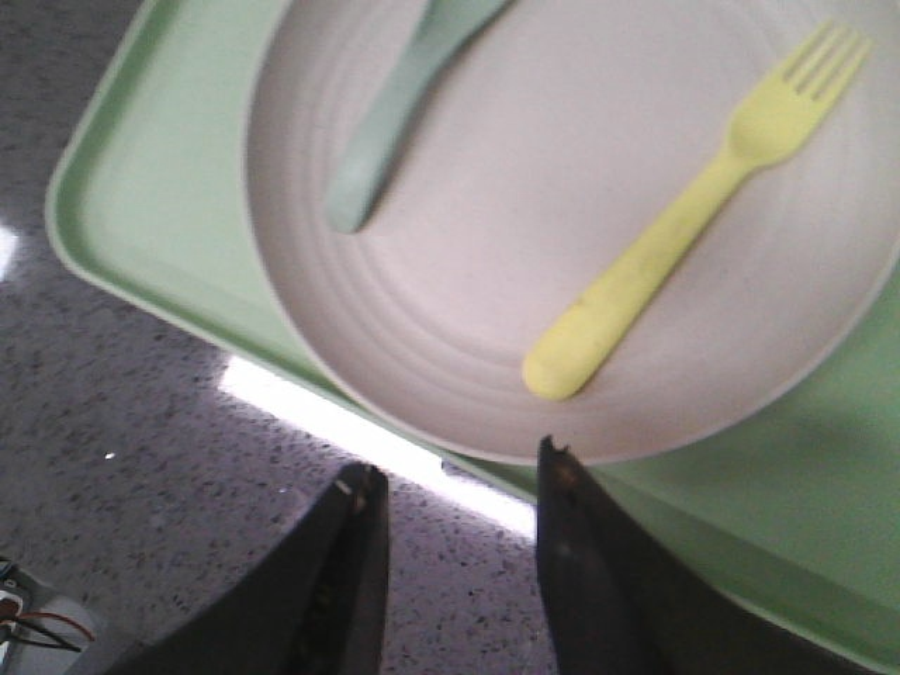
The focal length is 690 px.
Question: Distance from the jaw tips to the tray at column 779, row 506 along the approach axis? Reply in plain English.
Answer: Depth-wise, along the approach, the tray at column 779, row 506 lies in front of the fingers by 4.0 in.

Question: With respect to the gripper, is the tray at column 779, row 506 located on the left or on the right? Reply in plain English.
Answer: Measured against the claw, the tray at column 779, row 506 lies right.

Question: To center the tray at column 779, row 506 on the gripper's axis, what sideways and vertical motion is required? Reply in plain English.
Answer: In the end effector's frame, pointing the fingers straight at the tray at column 779, row 506 calls for a shift of 4.3 in right and 2.8 in down.

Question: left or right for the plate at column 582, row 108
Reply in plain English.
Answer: To center on the plate at column 582, row 108, the arm must translate right.

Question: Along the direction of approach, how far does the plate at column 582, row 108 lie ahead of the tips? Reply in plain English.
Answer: The forward distance from the fingertips along the tool axis to the plate at column 582, row 108 is 6.8 in.

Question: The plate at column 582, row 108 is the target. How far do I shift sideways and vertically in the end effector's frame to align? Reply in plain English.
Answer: The sideways and vertical offset from the gripper's axis to the plate at column 582, row 108 is 1.8 in right and 2.1 in up.

